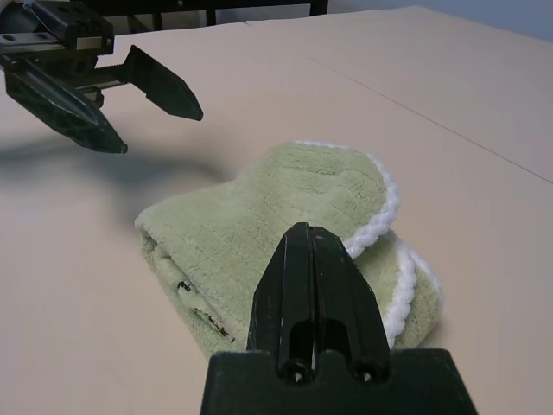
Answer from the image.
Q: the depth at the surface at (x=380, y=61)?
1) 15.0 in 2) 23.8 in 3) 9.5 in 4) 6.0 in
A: 2) 23.8 in
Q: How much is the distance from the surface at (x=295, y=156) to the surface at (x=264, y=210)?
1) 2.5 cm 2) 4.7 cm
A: 2) 4.7 cm
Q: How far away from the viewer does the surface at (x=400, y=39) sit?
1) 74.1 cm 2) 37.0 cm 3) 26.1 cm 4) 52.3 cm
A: 1) 74.1 cm
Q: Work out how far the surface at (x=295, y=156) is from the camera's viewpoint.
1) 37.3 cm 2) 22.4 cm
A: 2) 22.4 cm
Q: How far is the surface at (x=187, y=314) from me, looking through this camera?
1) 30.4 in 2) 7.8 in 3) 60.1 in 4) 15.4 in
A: 2) 7.8 in
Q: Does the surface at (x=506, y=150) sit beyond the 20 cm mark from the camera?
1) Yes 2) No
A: 1) Yes
